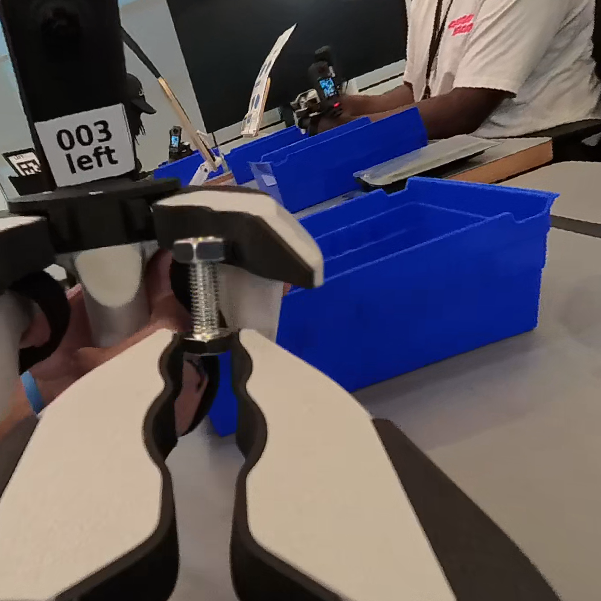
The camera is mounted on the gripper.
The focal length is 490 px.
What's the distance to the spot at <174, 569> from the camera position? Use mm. 70 mm
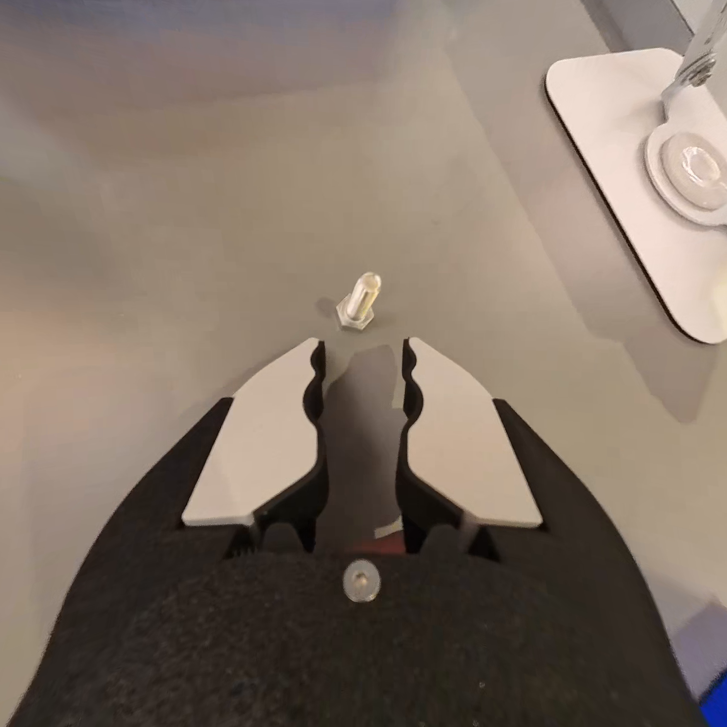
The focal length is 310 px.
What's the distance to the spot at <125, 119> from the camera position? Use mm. 152 mm
